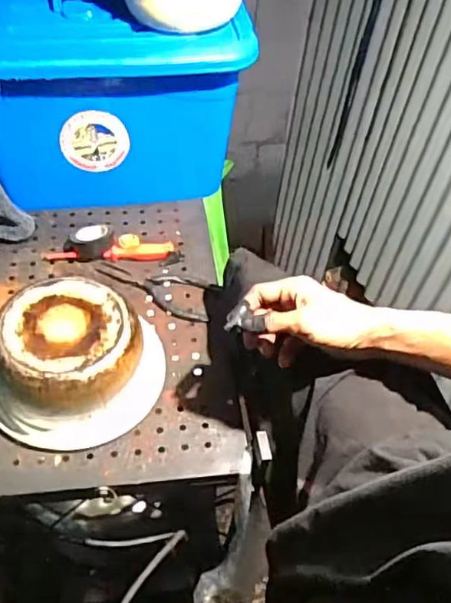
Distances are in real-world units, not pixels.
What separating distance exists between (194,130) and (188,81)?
0.076m

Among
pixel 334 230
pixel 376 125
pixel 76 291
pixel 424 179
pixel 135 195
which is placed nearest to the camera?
pixel 76 291

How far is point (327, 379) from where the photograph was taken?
52.4 centimetres

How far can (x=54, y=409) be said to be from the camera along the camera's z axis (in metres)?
0.543

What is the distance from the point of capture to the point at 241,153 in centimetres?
229.0

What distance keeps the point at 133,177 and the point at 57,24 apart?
7.93 inches

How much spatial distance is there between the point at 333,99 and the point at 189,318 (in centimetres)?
143.0

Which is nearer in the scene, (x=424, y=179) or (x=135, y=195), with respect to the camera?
(x=135, y=195)

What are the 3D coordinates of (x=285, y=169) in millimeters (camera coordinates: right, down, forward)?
(236, -516, 2242)

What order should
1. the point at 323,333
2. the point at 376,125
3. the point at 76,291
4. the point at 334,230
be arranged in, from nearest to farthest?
the point at 323,333
the point at 76,291
the point at 376,125
the point at 334,230

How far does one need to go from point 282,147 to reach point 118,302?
175.1 centimetres

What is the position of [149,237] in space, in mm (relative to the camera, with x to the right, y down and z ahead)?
(-107, -88, 783)

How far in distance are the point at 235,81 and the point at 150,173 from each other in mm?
172

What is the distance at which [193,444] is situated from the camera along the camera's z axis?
0.589 metres

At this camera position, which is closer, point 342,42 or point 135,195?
point 135,195

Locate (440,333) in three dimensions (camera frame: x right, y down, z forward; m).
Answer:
(0.180, 0.027, 0.469)

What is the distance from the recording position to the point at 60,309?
58.5 centimetres

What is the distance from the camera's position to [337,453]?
503 millimetres

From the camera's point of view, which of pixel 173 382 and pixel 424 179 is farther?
pixel 424 179

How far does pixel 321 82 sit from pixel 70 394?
1.728 m

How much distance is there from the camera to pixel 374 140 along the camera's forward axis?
1.747 meters

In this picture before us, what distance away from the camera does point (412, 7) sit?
55.90 inches

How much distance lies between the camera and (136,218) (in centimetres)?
81.7
